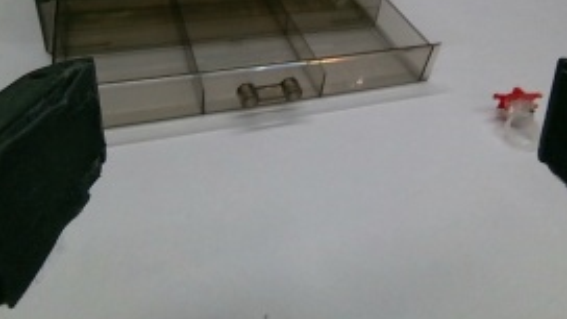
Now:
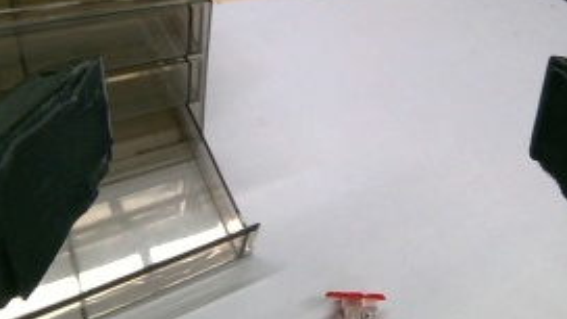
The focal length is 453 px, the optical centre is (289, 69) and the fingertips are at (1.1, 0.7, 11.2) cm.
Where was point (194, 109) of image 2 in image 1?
out of view
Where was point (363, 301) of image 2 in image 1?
[524, 99]
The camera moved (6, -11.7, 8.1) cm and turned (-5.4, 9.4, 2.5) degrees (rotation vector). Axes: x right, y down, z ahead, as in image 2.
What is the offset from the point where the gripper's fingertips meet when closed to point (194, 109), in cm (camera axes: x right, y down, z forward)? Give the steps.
Same point in image 1: out of view, so can't triangulate
Depth ≈ 25.1 cm
Right of the camera = (x - centre x) × depth / focal length = (194 - 289) × 25.1 / 453 = -5.3 cm
Down from the camera = (y - centre y) × depth / focal length = (109 - 69) × 25.1 / 453 = 2.2 cm
Offset = (right, down, depth) - fingertips = (-5.3, 2.2, 25.1) - (1.1, 0.7, 11.2) = (-6.4, 1.5, 13.9) cm
If I closed now, would that point be between the fingertips? no
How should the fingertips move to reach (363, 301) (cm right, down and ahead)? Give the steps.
Same point in image 1: (524, 99)
Lens distortion: small
With the camera's turn undone = (524, 99) rotated by (5.4, -9.4, -2.5) degrees = (436, 48)
Parallax in y = 48 - 301 = -253 px
Pixels from centre = 48 - 69 = -21 px
Depth = (focal length × move down - pixels from centre × move ahead) / parallax = (453 × (-11.7) - (-21) × 8.1) / (-253) = (-5300.1 - (-170.1)) / (-253) = -5130 / (-253) = 20.3 cm
Right of the camera = (x - centre x) × depth / focal length = (363 - 289) × 20.3 / 453 = 3.3 cm
Down from the camera = (y - centre y) × depth / focal length = (301 - 69) × 20.3 / 453 = 10.4 cm
Offset = (right, down, depth) - fingertips = (3.3, 10.4, 20.3) - (1.1, 0.7, 11.2) = (2.2, 9.7, 9.1) cm
If I closed now, would that point be between the fingertips? no
